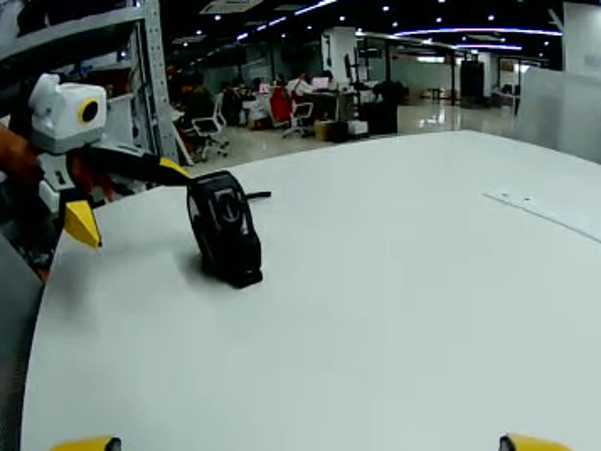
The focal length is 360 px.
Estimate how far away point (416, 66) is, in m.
5.18
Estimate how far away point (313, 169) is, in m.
0.62
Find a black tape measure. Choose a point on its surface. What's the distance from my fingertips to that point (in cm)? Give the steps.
Where the fingertips would meet: pixel (323, 438), depth ~ 12.5 cm
Black tape measure: pixel (218, 207), depth ~ 29.1 cm
Forward = object depth - fingertip depth = 29.1 - 12.5 = 16.6 cm
Right of the fingertips ~ -8.4 cm
Down from the fingertips ~ -12.0 cm
Straight-line distance = sqrt(forward**2 + right**2 + down**2) = sqrt(16.6**2 + (-8.4)**2 + (-12.0)**2) = 22.1 cm
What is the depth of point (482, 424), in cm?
16.5
